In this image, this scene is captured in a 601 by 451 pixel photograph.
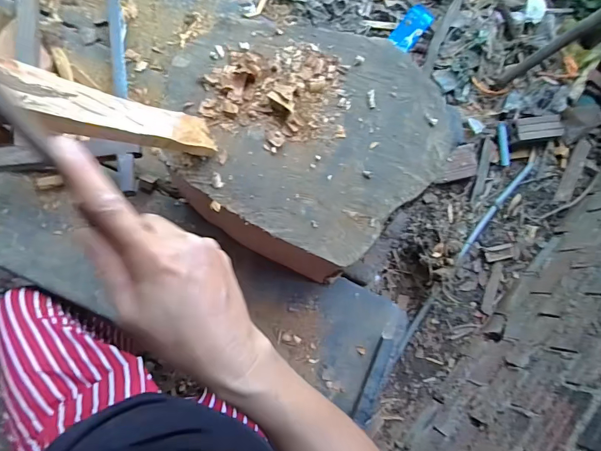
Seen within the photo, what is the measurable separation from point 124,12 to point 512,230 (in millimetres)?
1349

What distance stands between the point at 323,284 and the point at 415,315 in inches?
30.42

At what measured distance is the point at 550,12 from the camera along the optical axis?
1.405 meters

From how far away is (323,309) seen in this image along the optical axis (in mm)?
717

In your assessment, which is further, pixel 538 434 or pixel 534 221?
pixel 534 221

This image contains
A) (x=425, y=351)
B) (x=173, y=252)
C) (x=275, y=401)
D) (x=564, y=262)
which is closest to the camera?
(x=173, y=252)

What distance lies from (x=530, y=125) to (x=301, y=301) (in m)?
1.149

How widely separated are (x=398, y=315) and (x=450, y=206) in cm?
82.2

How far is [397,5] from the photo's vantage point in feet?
4.758

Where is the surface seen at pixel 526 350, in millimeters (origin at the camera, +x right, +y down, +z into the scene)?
(624, 345, 1099)

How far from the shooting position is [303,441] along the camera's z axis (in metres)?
0.281

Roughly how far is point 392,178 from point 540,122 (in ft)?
3.651

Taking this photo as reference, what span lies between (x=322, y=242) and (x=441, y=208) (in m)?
1.011

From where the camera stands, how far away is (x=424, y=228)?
133.9 centimetres

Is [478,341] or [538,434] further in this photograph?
[478,341]

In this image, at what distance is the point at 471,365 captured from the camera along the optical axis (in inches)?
49.88

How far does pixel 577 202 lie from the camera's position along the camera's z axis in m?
1.336

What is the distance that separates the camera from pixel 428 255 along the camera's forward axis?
1.287 metres

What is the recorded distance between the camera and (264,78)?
0.583m

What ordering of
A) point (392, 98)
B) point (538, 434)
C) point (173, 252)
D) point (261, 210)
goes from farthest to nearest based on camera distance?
point (538, 434) > point (392, 98) > point (261, 210) > point (173, 252)

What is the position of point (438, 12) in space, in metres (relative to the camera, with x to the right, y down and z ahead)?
(0.512, -0.790, 1.469)

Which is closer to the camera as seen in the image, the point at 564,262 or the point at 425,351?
the point at 564,262

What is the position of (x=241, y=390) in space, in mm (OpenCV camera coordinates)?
(-38, 105, 253)
